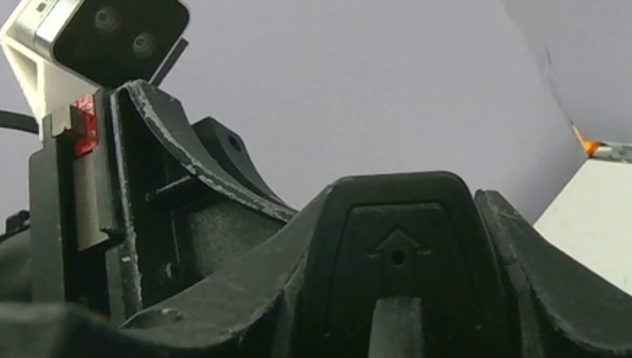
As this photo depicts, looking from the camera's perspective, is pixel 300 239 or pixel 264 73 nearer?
pixel 300 239

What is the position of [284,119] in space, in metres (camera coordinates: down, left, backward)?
(-0.071, 0.034, -0.757)

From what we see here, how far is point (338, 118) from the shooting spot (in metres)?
0.786

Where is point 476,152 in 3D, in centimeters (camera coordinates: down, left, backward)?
(-3.7, -22.9, -87.9)

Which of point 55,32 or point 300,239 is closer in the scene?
point 300,239

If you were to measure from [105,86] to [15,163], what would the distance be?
1.548 ft

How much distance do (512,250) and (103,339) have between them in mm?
72

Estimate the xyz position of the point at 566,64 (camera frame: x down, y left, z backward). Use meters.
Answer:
(-0.163, -0.357, -0.850)

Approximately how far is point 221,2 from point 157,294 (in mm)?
592

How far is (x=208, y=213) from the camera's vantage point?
7.05 inches

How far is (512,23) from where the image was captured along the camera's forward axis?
0.881 metres

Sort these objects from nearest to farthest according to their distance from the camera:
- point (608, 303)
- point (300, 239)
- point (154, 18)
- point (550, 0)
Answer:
point (608, 303)
point (300, 239)
point (154, 18)
point (550, 0)

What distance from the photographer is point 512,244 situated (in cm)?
10.4

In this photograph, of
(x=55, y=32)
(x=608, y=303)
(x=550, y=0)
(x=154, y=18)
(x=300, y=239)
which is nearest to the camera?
(x=608, y=303)

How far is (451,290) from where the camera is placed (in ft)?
0.305

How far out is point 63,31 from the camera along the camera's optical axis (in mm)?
211

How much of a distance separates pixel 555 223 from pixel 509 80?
225mm

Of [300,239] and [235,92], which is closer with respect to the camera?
[300,239]

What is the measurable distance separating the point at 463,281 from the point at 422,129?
0.759m

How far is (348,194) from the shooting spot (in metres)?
0.102

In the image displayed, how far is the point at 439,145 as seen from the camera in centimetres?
85.2

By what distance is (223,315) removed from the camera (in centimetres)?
8.1

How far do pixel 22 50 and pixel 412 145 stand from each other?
2.161 ft
